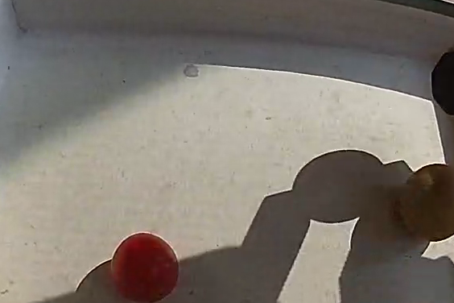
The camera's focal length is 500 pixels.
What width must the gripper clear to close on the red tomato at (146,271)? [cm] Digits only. 2.0
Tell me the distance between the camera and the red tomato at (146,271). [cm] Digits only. 14.0
